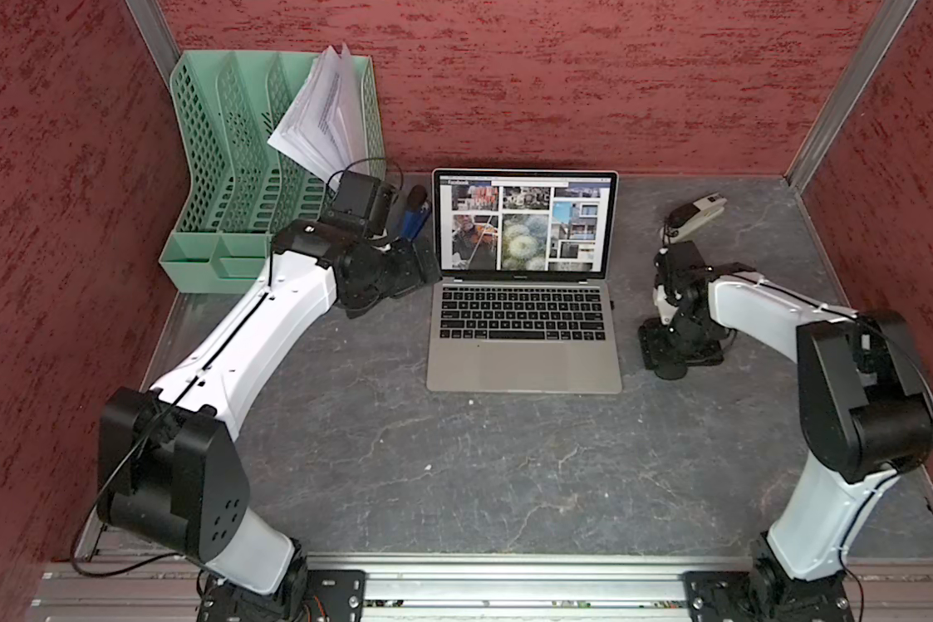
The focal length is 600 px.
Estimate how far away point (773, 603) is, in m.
0.671
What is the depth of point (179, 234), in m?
1.034
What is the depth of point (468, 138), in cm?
119.5
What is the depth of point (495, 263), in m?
1.047
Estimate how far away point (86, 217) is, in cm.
84.8
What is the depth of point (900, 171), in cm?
97.6
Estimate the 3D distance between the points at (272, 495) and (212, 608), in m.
0.143
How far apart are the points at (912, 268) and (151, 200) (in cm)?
124.3
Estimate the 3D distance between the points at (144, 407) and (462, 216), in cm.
62.4
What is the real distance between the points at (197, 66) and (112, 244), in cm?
34.8
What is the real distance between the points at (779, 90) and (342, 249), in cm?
90.3
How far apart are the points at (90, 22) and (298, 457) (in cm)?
69.2
